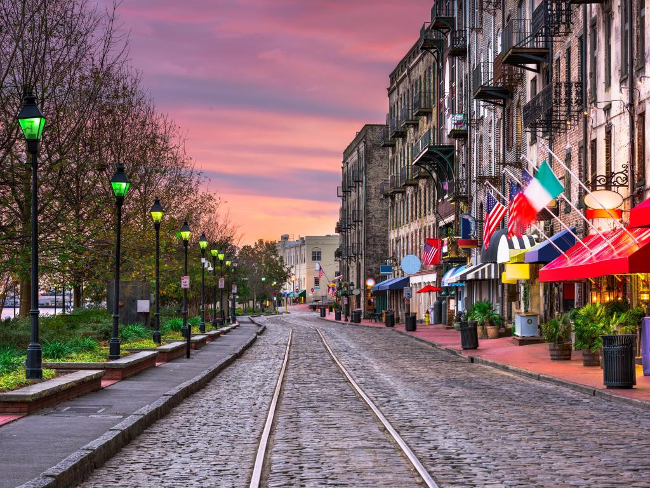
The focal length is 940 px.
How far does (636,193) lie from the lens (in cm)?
2519

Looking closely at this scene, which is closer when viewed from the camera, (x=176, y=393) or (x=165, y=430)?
(x=165, y=430)

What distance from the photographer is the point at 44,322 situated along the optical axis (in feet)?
107

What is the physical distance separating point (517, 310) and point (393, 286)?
29.3 metres

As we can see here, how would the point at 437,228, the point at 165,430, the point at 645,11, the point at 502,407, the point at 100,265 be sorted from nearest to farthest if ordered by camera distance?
the point at 165,430 < the point at 502,407 < the point at 645,11 < the point at 100,265 < the point at 437,228

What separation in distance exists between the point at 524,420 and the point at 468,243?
3446 cm

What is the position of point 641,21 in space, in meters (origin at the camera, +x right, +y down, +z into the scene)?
(8.50, -5.98, 25.30)

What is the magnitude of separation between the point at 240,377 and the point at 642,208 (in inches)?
411

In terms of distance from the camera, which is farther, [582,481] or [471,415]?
[471,415]

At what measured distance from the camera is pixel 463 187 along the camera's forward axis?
5238 cm

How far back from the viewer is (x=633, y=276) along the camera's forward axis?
25.5m

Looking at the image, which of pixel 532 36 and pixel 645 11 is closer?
pixel 645 11

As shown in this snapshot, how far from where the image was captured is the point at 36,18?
81.0 feet

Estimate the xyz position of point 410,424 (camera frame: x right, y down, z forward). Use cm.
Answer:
(125, 264, 1379)

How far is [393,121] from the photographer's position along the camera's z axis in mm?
74625

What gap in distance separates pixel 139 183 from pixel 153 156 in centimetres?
385

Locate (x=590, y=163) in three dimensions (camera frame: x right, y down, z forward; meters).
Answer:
(8.33, -2.52, 29.61)

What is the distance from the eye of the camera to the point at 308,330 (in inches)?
2329

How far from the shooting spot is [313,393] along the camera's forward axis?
1898 centimetres

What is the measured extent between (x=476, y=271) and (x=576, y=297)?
12.9 metres

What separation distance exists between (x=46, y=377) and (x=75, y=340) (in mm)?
8845

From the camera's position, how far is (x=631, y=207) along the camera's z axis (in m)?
25.7

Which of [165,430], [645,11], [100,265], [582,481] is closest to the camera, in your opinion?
[582,481]
